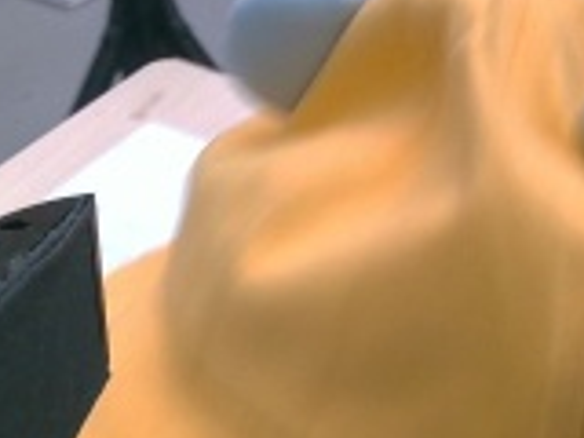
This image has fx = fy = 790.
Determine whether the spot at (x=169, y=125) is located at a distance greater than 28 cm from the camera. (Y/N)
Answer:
Y
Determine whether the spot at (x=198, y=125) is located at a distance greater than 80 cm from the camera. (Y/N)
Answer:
N
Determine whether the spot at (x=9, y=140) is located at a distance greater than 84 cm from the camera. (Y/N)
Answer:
Y
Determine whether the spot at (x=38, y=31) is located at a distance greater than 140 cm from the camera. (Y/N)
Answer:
Y
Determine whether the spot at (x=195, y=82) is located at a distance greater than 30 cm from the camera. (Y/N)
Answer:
Y
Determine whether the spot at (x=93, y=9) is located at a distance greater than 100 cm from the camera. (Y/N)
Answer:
Y
